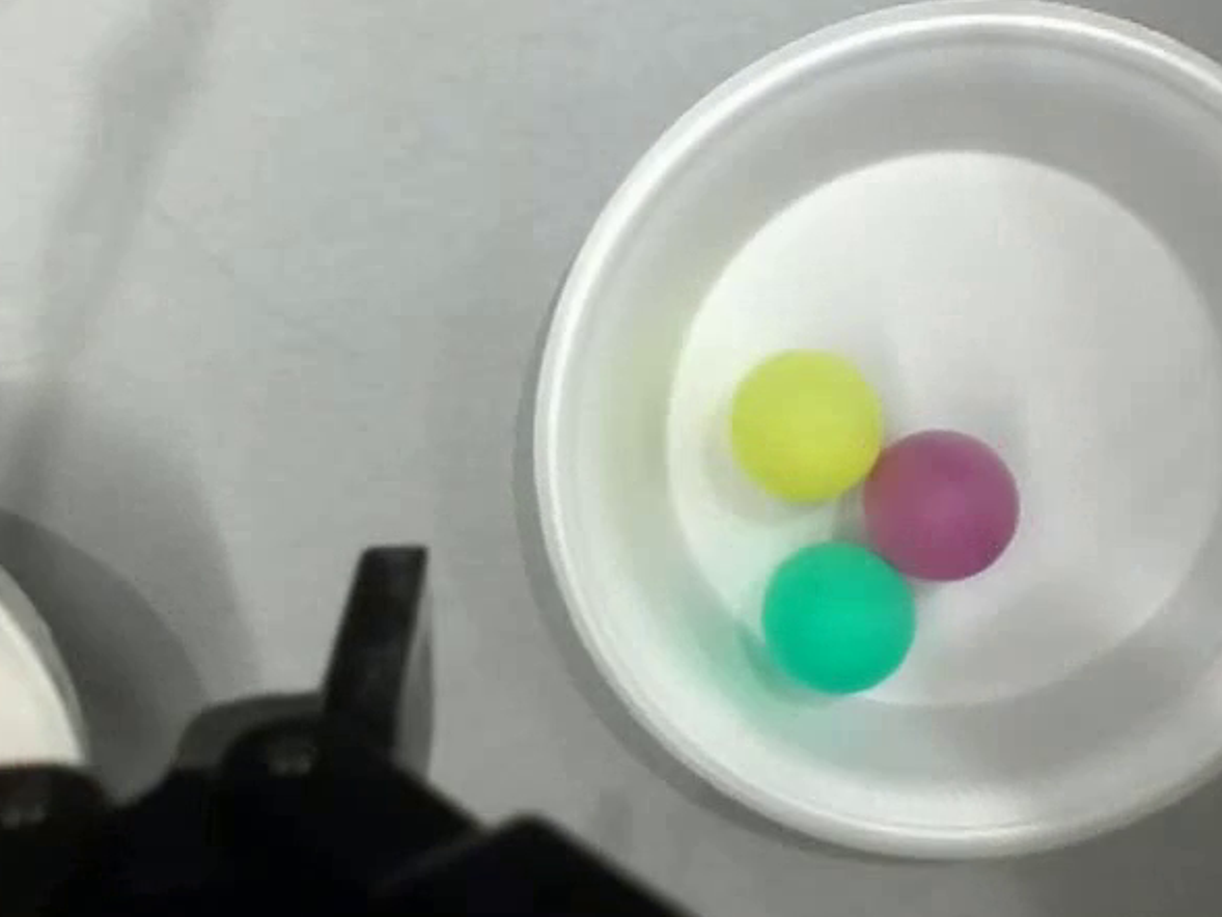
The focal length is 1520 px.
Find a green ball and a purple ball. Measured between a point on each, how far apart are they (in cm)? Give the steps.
Green ball: pixel (841, 619), depth ≈ 38.4 cm
Purple ball: pixel (942, 505), depth ≈ 38.4 cm
Offset across the image ≈ 3.9 cm
Depth offset = 38.4 - 38.4 = 0.0 cm
Distance = sqrt(offset across the image^2 + depth offset^2) = sqrt(3.9^2 + 0.0^2) = 3.9 cm
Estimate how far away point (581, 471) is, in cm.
39.5
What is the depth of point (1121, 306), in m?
0.407
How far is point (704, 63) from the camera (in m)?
0.402
